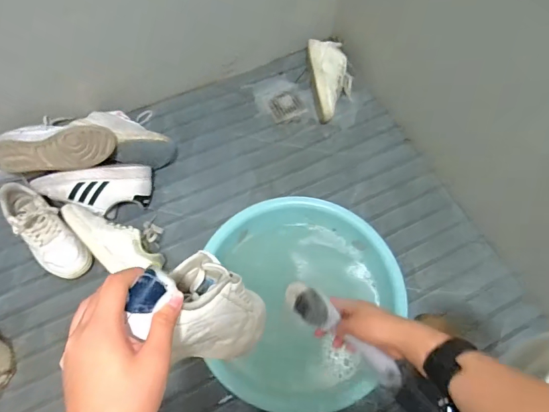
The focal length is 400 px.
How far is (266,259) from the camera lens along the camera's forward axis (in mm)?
814

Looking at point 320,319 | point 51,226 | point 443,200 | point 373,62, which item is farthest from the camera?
point 373,62

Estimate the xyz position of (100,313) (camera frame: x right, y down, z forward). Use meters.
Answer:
(-0.131, 0.081, 0.300)

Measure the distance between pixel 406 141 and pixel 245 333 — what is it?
0.720 metres

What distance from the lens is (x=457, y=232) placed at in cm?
87.8

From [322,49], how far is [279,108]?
7.30 inches

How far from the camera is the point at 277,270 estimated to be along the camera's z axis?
2.655 feet

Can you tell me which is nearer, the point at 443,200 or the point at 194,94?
the point at 443,200

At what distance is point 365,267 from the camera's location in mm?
785

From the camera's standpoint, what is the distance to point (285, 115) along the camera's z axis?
1033 mm

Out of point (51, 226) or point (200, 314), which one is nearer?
point (200, 314)

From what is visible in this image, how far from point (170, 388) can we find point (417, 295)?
0.526 meters

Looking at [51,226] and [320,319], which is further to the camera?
[51,226]

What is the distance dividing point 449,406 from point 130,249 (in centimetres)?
61.6

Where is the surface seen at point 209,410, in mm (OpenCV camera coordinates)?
(-121, 382, 742)

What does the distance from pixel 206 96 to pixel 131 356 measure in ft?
2.856

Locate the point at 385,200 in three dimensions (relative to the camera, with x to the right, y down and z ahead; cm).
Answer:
(25.7, -1.2, 92.4)

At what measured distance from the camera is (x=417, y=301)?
0.826 m

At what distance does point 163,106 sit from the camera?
1041 mm

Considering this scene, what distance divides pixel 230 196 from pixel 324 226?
25.0cm

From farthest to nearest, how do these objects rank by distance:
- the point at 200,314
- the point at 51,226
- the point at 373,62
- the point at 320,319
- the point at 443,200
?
the point at 373,62, the point at 443,200, the point at 51,226, the point at 320,319, the point at 200,314

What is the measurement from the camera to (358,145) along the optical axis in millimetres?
984

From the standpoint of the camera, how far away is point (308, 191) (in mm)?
930
